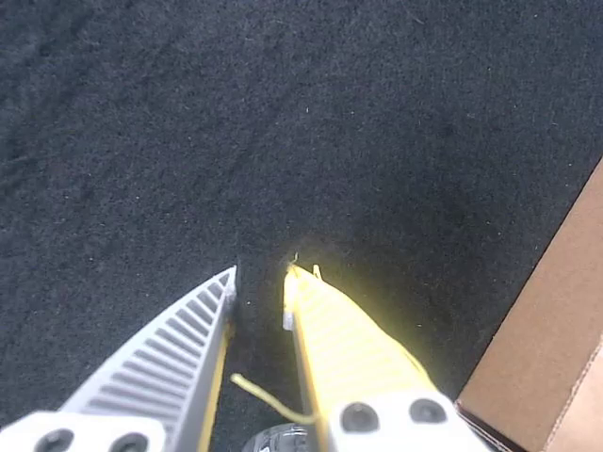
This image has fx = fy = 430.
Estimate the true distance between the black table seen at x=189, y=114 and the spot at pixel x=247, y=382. 10.1 cm
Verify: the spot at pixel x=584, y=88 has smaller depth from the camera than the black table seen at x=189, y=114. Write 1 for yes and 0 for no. 0
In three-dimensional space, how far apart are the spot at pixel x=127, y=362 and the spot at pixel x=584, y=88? 21.3 cm
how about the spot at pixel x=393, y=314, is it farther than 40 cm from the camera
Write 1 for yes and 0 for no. 0
